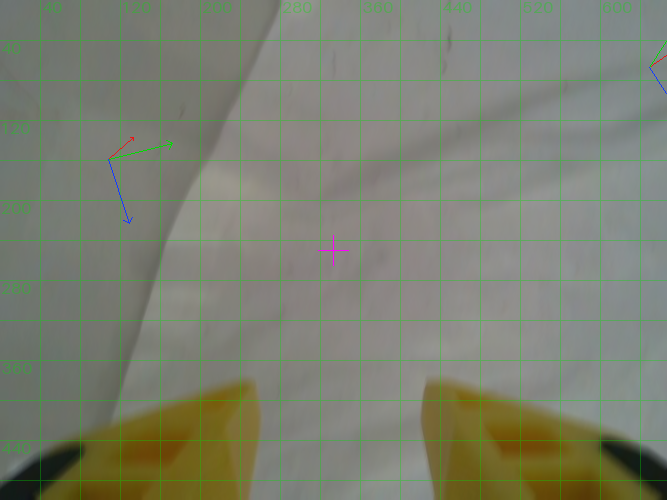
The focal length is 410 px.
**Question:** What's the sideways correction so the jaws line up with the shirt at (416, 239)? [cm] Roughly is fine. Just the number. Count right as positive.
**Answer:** +4

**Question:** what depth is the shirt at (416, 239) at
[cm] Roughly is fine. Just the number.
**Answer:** 20

